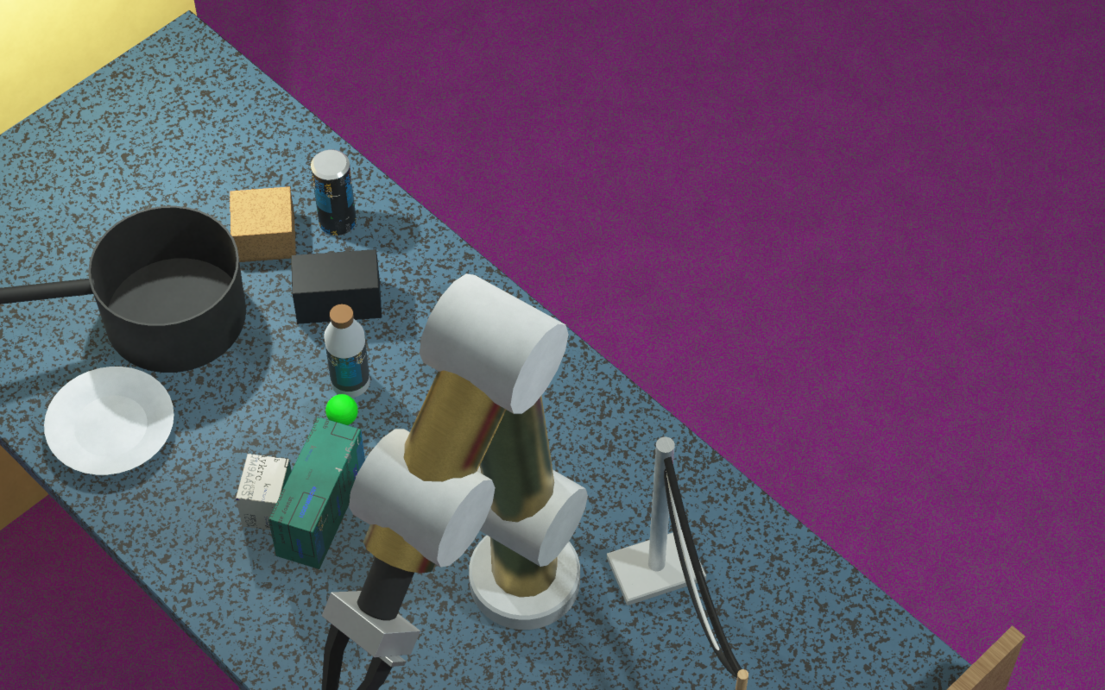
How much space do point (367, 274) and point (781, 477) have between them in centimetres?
119.0

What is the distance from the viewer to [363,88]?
14.821 ft

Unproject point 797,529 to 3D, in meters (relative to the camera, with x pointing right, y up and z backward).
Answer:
(0.316, -0.238, -2.921)

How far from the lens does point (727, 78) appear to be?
453.0 cm

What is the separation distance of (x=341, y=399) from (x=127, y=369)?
301 mm

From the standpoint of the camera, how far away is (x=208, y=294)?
3130 millimetres

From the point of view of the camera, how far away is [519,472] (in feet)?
8.370

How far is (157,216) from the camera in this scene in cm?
308.8

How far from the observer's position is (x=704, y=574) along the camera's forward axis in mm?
2866

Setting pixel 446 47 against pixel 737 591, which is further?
pixel 446 47

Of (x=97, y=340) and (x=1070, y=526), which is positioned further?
(x=1070, y=526)

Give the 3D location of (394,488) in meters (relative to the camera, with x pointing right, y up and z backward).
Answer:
(-0.167, -0.152, -2.386)

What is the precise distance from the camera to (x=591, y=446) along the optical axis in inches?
117.82

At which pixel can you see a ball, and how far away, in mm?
(342, 410), 2979 mm

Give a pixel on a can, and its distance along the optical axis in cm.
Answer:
(333, 192), 310.7 cm

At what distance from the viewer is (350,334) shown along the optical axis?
2936 millimetres

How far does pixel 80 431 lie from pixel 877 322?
1.716 metres

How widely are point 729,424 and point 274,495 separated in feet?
4.506
